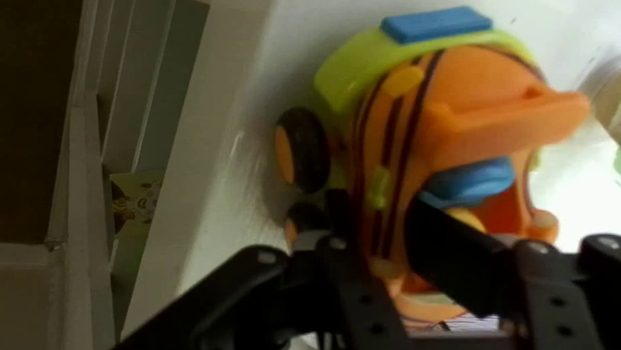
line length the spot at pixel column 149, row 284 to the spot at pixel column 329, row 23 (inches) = 6
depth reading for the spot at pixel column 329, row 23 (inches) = 6
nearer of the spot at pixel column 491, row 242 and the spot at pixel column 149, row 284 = spot at pixel column 491, row 242
